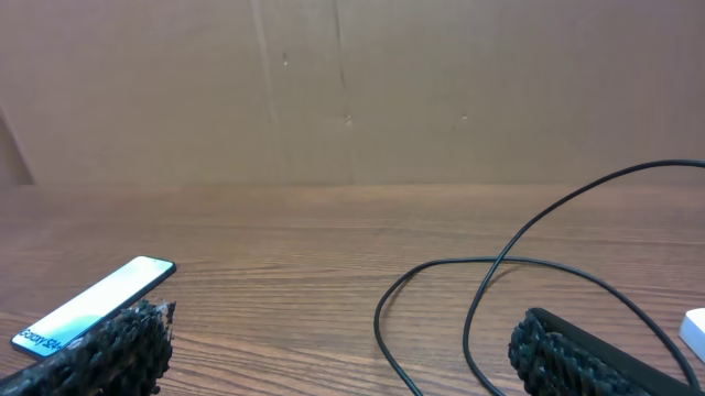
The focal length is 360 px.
Say how far the tool tip is from the phone @ column 126, row 285. (in centimeters) Tell me briefly.
=> 43.8 centimeters, roughly.
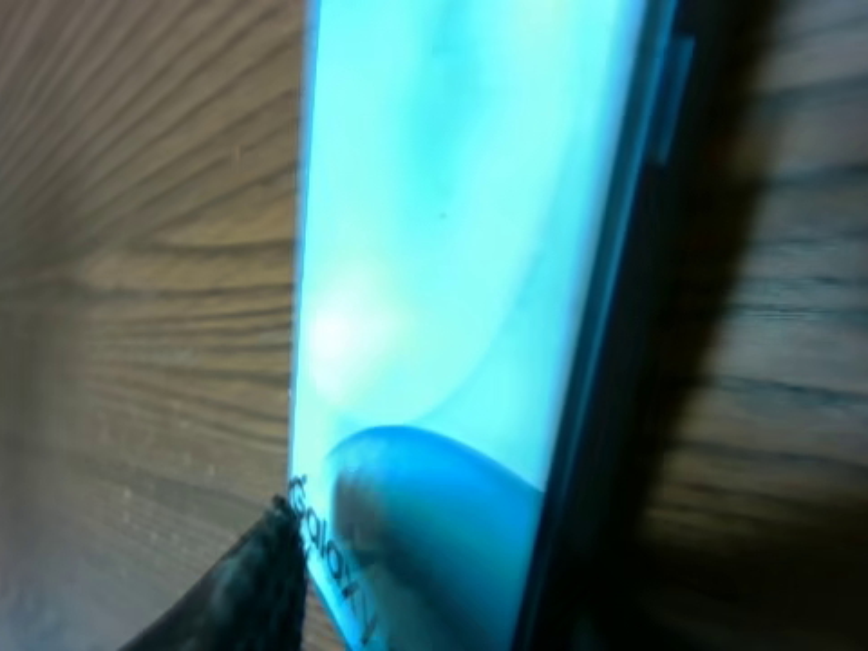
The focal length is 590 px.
Say how far the tool tip is from the phone @ column 494, row 107. (in centimeters) Tell me briefly.
=> 6.6 centimeters, roughly.
